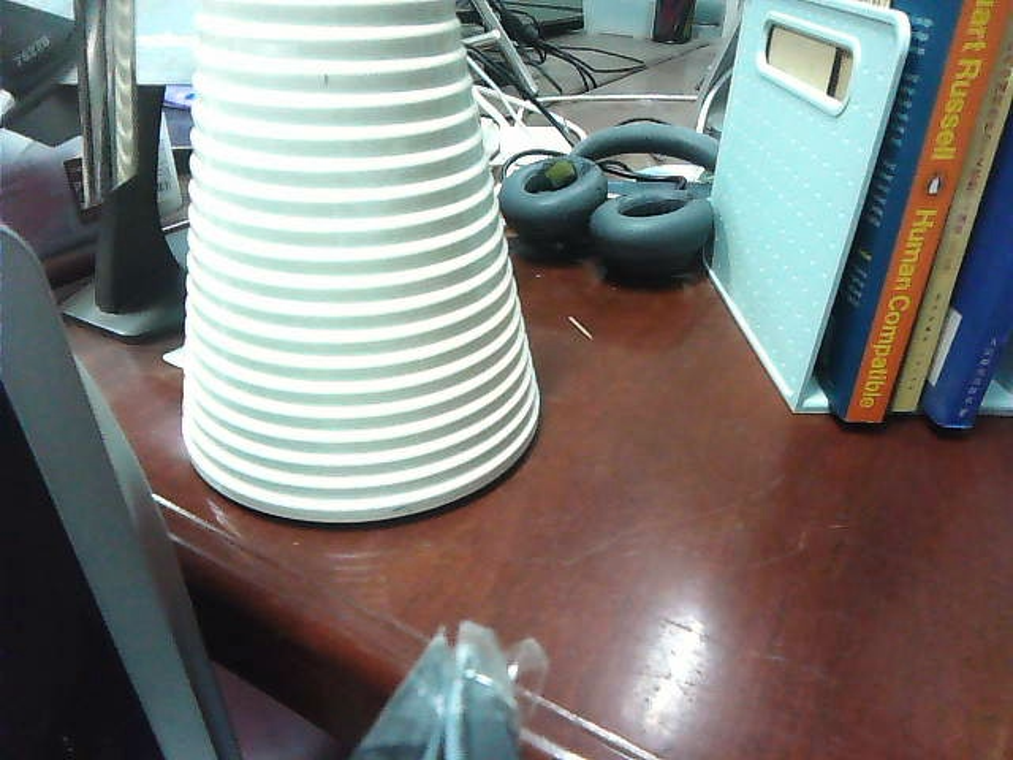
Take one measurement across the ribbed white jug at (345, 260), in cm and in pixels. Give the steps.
Physical size ~ 12.5 cm
Edge pixels: (189, 260), (507, 260)
Size in pixels = 507 - 189 = 318 px
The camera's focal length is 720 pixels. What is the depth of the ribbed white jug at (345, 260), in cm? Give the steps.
Distance from the camera = focal length * physical size / size in pixels = 720 * 12.5 / 318 = 28.3 cm
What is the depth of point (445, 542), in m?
0.290
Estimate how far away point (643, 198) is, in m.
0.518
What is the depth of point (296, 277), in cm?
25.7
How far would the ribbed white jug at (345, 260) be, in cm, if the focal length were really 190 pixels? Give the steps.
Distance from the camera = focal length * physical size / size in pixels = 190 * 12.5 / 318 = 7.5 cm
